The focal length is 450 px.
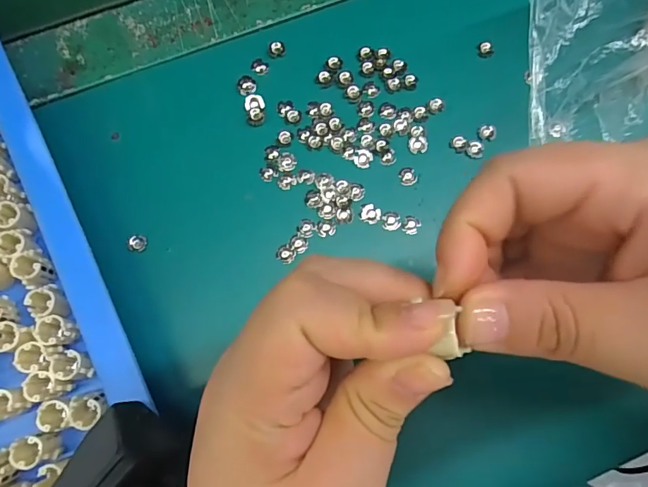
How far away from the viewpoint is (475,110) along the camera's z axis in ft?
0.900

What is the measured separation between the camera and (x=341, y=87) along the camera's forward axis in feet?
0.900

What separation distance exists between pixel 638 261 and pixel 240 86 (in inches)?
8.86

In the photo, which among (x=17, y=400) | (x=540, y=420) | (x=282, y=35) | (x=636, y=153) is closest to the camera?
(x=636, y=153)

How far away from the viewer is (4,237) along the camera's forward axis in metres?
0.227

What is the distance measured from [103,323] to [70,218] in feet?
0.177

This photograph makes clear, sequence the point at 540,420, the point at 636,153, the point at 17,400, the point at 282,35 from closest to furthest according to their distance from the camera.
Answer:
1. the point at 636,153
2. the point at 17,400
3. the point at 540,420
4. the point at 282,35

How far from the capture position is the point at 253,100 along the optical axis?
269mm

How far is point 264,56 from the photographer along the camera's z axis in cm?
27.9

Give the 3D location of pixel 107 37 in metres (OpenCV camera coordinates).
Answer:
(-0.134, -0.127, 0.281)

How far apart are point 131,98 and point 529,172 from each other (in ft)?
0.777

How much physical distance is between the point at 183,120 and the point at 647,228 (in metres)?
0.236

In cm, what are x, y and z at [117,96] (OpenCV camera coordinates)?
(-12.4, -8.8, 27.2)

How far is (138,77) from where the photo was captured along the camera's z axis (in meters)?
0.275

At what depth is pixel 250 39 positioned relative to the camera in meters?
0.282

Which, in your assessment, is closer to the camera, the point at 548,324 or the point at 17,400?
the point at 548,324

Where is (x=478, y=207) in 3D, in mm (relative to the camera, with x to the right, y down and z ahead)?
(43, -10, 127)

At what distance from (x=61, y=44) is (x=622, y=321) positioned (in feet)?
1.055

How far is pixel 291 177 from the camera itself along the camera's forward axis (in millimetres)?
262

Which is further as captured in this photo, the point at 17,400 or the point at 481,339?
the point at 17,400

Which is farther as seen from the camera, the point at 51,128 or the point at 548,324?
the point at 51,128

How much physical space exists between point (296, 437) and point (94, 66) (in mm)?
257

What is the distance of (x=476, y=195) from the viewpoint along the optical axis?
0.128m
